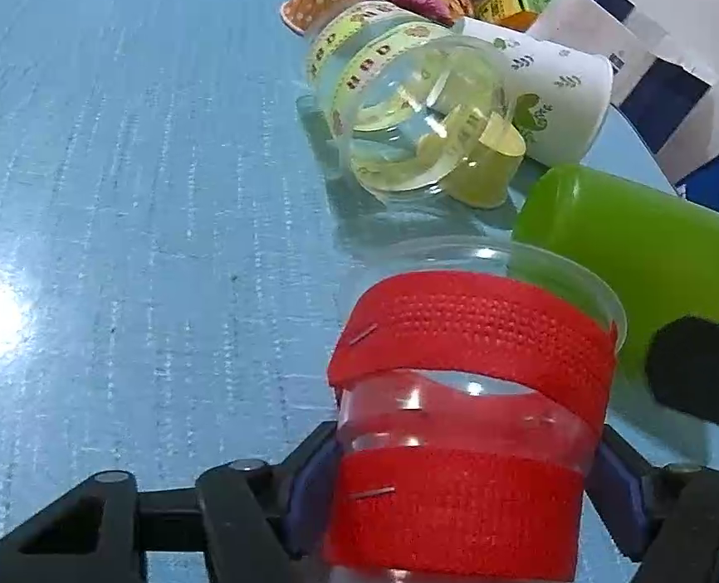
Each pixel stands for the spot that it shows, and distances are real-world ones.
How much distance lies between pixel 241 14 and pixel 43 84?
0.423ft

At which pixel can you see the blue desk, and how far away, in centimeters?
(50, 166), 18.8 centimeters

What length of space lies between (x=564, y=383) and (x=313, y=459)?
5.0 centimetres

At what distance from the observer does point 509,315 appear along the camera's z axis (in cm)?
11.6

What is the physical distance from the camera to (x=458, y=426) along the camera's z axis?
11.0 cm

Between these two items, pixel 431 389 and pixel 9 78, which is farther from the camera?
pixel 9 78

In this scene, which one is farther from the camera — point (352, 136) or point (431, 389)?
point (352, 136)

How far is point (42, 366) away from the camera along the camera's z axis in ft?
0.482

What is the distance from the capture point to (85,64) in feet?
0.747

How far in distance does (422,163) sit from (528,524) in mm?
176

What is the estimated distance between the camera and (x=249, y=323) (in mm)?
185

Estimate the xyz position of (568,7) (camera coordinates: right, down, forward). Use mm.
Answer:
(293, -424, 807)

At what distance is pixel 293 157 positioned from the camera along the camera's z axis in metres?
0.245

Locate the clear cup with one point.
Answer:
(465, 439)

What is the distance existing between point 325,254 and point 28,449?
0.121 metres

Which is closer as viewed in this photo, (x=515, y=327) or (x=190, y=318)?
(x=515, y=327)

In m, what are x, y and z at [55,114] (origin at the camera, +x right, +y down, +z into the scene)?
(-0.115, -0.064, 0.203)

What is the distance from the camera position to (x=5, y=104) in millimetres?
195

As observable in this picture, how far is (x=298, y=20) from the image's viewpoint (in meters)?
0.313

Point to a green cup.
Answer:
(639, 249)
